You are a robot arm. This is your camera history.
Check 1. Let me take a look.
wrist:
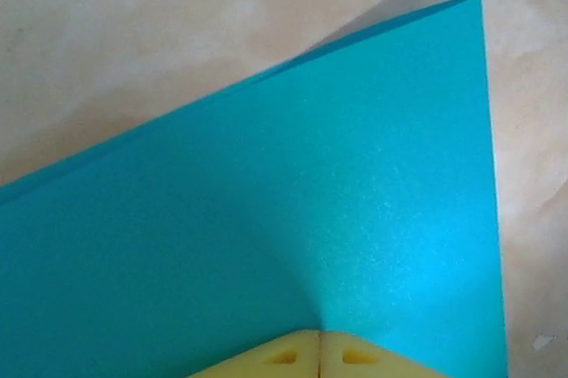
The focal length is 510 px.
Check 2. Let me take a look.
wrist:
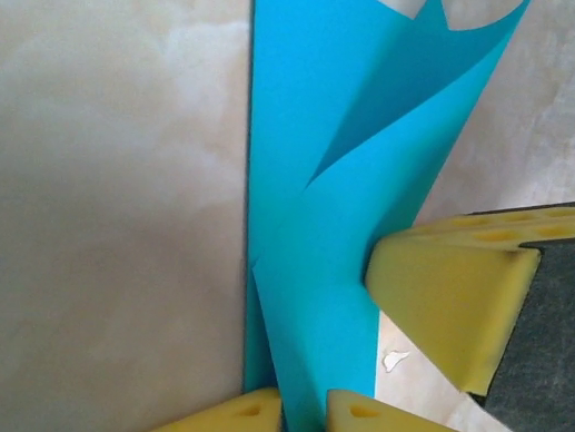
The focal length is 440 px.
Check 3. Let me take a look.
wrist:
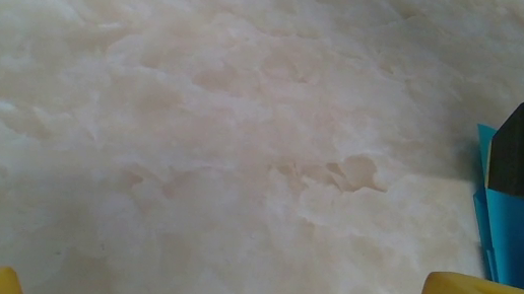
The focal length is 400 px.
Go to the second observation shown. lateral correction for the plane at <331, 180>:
Right 0.6 cm
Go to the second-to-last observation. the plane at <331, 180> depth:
9.8 cm
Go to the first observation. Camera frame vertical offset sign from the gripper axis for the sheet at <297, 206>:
Up
